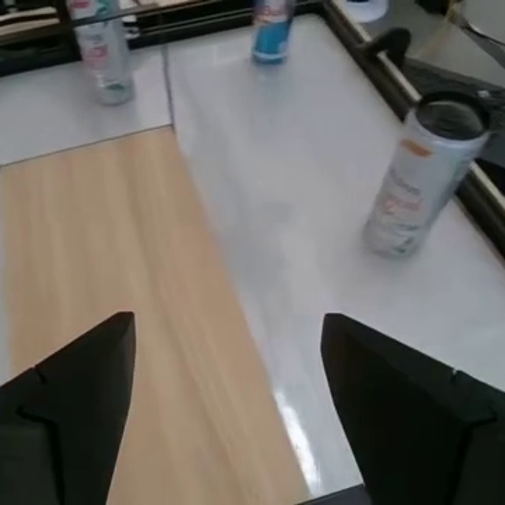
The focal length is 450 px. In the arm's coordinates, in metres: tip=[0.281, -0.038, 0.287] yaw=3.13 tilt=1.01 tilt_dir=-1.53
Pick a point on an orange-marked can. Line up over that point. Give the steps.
Orange-marked can: at (415, 176)
Where the gripper would land: below the image
Gap right in the image ≈ 0.159 m
Gap up in the image ≈ 0.227 m
Image right, in the arm's axes = (cos(yaw), sin(yaw)) = (cos(3.13), sin(3.13)) = (-1.000, 0.012)
Image up, in the arm's axes = (-sin(yaw), cos(yaw)) = (-0.012, -1.000)
Move = gap right × image right + gap up × image up = 0.159 × (-1.000, 0.012) + 0.227 × (-0.012, -1.000) = (-0.162, -0.225) m
Target = tip + move = (0.281, -0.038) + (-0.162, -0.225) = (0.119, -0.263) m
Length of the move = √((-0.162)² + (-0.225)²) = 0.277 m
Lined up already (within 0.02 m)? 0.277 ≥ 0.02, so no
